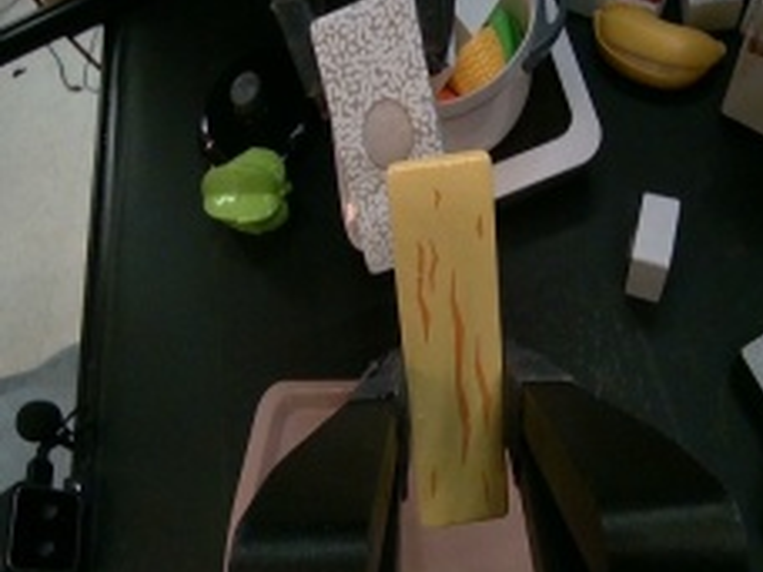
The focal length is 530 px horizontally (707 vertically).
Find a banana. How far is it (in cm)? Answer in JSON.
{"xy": [667, 41], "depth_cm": 31.5}
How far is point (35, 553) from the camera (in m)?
0.316
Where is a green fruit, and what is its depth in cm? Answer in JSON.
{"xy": [242, 195], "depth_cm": 35.2}
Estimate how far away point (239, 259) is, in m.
0.374
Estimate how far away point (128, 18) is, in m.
0.504
